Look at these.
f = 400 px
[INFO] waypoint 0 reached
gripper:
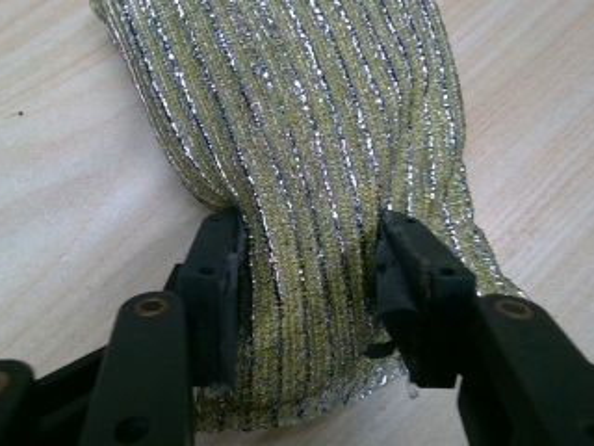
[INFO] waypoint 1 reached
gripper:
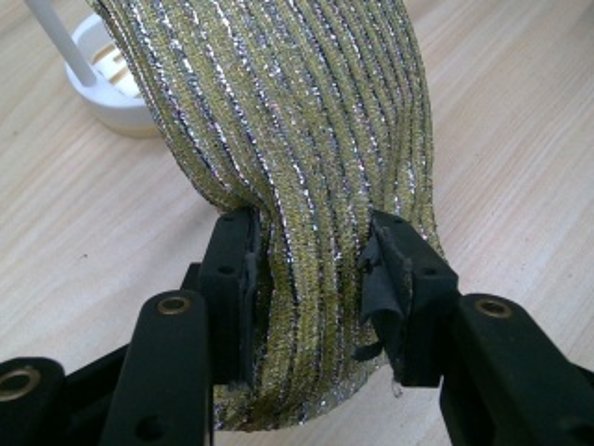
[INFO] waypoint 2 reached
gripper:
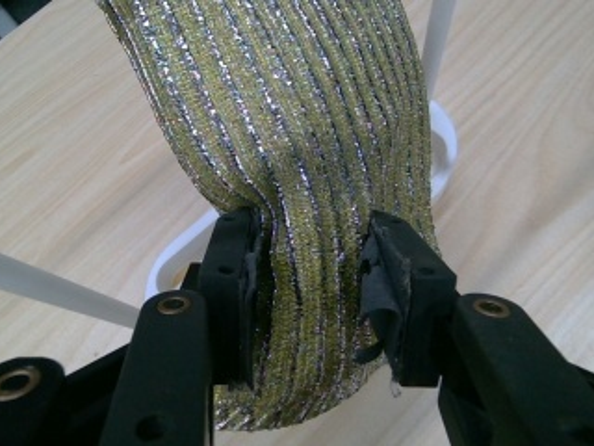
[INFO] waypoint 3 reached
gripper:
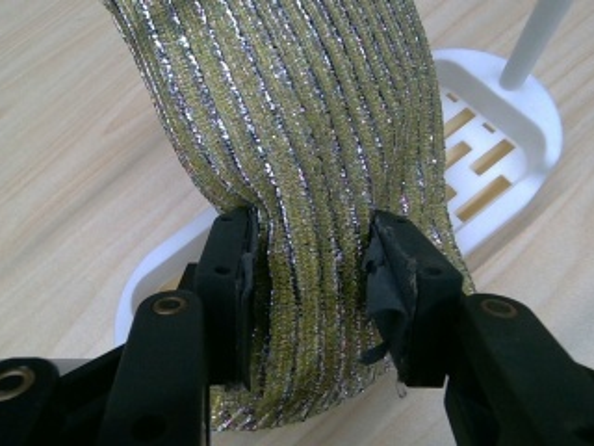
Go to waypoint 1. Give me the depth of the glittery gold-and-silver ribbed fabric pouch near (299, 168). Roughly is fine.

4 inches

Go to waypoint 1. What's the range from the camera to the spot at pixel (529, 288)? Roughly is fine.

7 inches

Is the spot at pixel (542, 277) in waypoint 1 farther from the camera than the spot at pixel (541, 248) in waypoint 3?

yes

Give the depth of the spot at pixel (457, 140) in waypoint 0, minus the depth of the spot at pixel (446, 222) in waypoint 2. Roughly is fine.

-4 inches

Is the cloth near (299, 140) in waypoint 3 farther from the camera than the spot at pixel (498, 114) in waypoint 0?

no

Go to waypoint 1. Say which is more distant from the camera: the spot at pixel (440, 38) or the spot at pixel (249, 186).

the spot at pixel (440, 38)

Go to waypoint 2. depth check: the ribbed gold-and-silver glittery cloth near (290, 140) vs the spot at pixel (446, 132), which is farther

the spot at pixel (446, 132)

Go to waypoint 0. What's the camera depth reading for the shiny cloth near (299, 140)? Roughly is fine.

4 inches

